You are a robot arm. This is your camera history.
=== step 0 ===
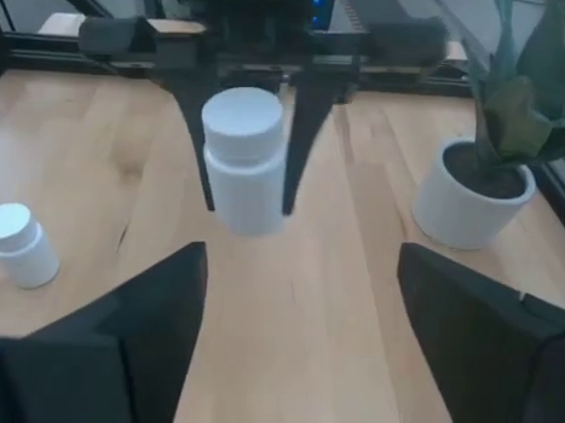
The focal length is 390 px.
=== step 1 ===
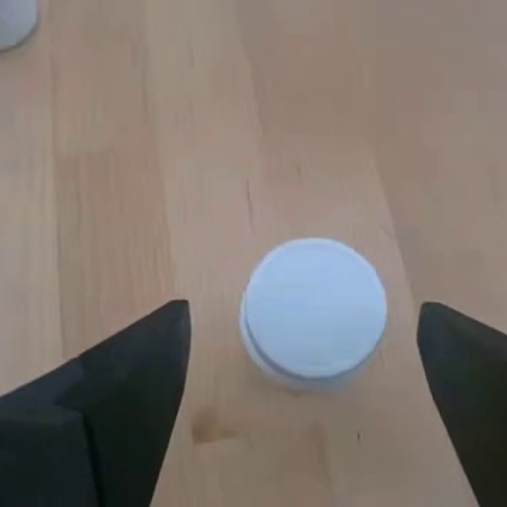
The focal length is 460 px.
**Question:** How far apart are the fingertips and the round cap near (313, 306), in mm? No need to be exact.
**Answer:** 7 mm

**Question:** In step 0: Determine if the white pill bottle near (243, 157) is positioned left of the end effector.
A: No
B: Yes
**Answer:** B

